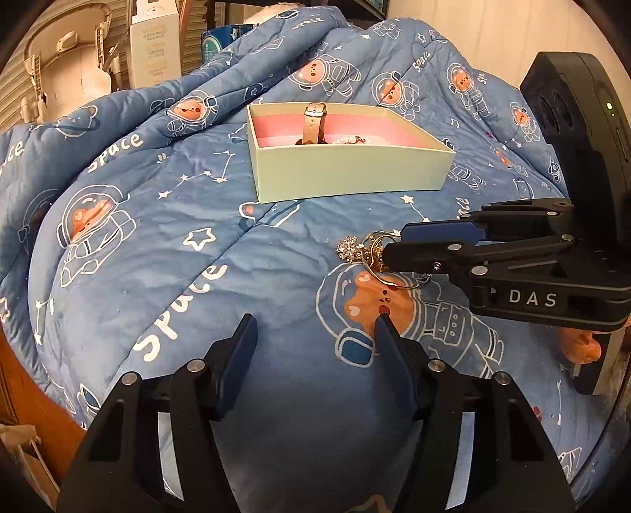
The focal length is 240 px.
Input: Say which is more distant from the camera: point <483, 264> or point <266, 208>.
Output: point <266, 208>
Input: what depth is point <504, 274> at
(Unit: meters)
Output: ~0.067 m
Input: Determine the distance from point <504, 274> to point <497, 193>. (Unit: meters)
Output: ~0.288 m
